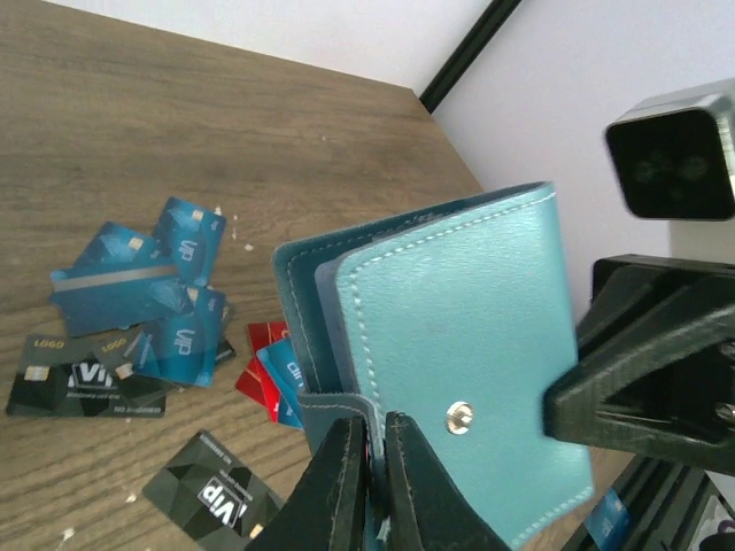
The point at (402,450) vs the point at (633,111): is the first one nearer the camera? Yes.
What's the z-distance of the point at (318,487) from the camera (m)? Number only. 0.065
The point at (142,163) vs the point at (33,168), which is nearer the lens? point at (33,168)
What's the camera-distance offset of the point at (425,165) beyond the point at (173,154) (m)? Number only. 0.272
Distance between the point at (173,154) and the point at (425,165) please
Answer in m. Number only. 0.393
